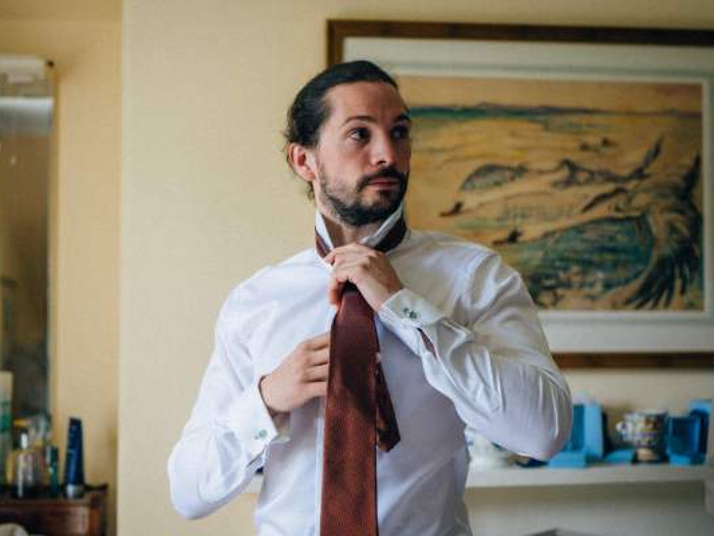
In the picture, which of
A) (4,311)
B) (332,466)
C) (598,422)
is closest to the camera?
(332,466)

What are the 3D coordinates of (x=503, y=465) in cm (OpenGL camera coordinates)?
(45, -61, -284)

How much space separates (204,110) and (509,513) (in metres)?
1.66

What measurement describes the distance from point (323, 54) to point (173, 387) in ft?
3.91

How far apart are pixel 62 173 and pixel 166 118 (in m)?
0.80

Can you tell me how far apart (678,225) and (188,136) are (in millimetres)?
1668

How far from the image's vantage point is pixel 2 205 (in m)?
3.50

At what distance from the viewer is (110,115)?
3.56 metres

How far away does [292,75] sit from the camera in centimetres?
300

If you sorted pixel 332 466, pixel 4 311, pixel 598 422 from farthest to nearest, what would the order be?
pixel 4 311, pixel 598 422, pixel 332 466

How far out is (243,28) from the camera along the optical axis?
300cm

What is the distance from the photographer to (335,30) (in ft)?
9.80

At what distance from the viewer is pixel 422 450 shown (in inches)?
61.4

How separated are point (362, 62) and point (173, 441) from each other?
1.64 meters

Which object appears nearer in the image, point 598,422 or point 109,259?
point 598,422

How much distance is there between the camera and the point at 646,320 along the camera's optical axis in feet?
10.1

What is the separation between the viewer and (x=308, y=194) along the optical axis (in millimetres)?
1942

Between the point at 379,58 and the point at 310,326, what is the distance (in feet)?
5.01

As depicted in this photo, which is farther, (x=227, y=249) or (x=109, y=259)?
(x=109, y=259)

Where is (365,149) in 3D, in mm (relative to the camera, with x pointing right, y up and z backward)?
(14, 207, -1596)

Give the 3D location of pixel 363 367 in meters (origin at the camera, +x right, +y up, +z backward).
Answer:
(0.01, -0.17, -1.52)

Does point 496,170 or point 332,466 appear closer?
point 332,466

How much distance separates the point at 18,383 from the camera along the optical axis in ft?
11.3
